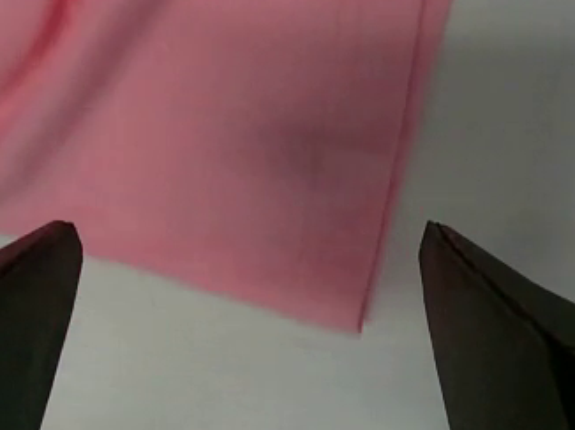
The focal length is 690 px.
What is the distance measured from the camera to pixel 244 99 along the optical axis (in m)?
0.215

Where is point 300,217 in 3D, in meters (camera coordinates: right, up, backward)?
(0.004, -0.001, -0.235)

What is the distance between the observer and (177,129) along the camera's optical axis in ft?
0.742

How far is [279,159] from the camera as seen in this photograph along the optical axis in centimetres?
22.4

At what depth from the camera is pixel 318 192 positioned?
0.228 meters

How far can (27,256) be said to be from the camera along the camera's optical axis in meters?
0.119

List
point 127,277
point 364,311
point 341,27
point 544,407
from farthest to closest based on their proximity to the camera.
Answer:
point 127,277 > point 364,311 > point 341,27 > point 544,407

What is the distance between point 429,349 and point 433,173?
74mm

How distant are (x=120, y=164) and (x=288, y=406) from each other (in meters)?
0.124

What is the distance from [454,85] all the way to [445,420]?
0.139m

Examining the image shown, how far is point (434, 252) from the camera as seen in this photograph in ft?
0.455

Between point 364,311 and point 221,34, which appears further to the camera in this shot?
point 364,311

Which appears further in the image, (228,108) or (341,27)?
(228,108)

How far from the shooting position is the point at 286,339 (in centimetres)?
27.0

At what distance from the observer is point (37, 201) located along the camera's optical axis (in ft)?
0.837

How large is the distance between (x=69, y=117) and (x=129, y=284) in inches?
2.98

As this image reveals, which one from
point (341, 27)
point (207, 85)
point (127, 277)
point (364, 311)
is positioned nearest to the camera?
point (341, 27)

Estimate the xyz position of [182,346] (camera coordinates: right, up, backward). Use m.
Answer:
(-0.043, -0.054, -0.289)

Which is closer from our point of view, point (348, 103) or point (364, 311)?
point (348, 103)

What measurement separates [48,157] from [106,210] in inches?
1.10

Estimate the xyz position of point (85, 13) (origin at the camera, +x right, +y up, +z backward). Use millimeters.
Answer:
(-63, 63, -209)

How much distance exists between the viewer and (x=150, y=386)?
30.9 centimetres

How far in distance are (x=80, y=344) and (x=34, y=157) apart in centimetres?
9.8
